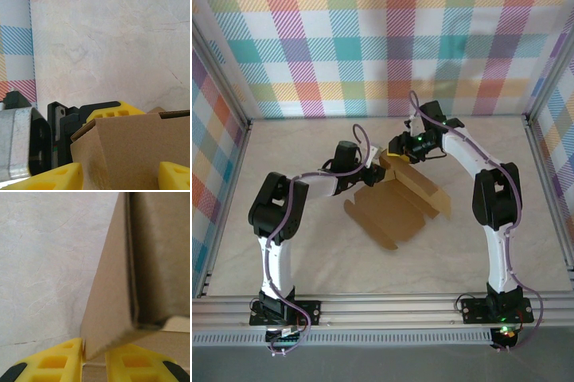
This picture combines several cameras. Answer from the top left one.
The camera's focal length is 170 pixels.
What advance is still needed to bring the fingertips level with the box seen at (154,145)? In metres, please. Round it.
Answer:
Still 0.01 m.
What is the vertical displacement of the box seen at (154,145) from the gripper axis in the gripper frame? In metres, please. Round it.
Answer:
It's 0.01 m up.
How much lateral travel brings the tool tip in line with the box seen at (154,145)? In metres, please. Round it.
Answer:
Best guess: 0.02 m right.
